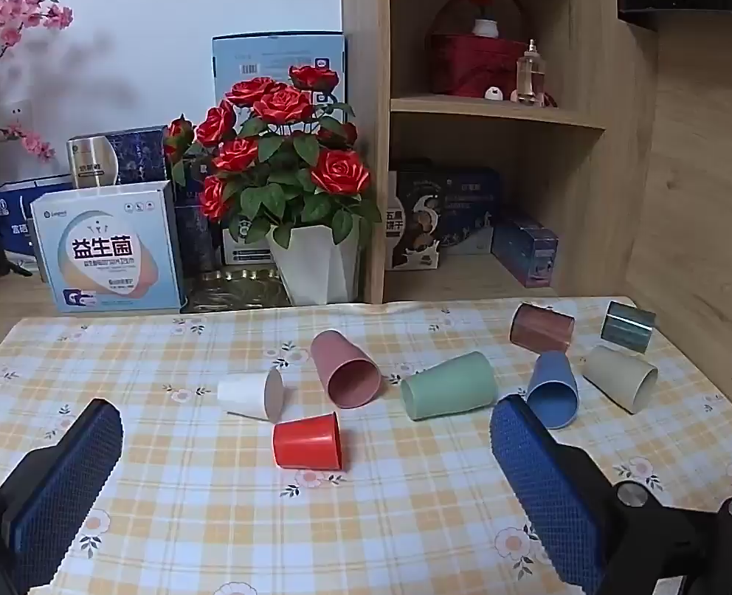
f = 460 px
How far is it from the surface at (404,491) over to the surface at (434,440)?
approximately 8.7 centimeters

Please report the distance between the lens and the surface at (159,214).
approximately 72.2 centimeters

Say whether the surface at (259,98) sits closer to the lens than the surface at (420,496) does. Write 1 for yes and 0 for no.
0

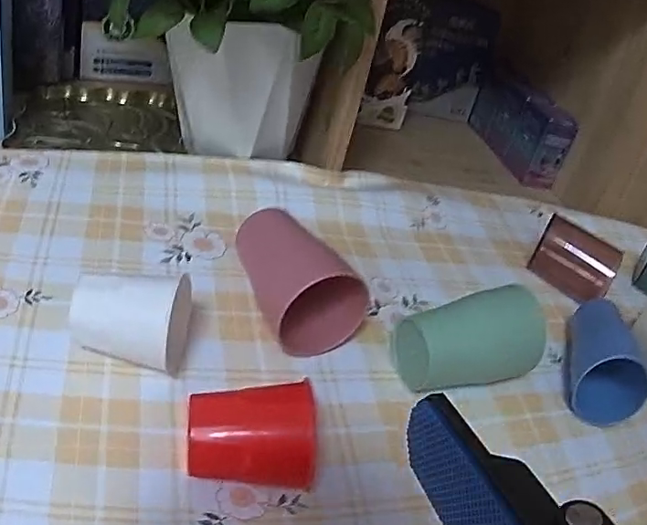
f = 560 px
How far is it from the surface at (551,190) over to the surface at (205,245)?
approximately 58.9 centimeters

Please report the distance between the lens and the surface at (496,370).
approximately 40.2 centimeters

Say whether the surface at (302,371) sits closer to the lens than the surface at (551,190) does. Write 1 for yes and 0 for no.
1

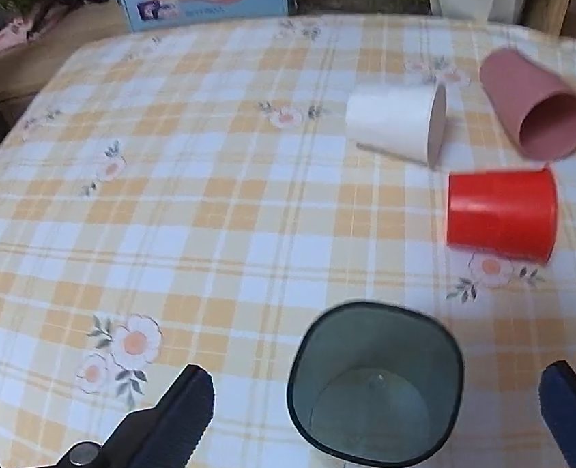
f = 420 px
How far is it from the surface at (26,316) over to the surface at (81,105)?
approximately 27.0 centimeters

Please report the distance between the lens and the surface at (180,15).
approximately 58.4 centimeters

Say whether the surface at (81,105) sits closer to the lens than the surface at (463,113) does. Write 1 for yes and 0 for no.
0

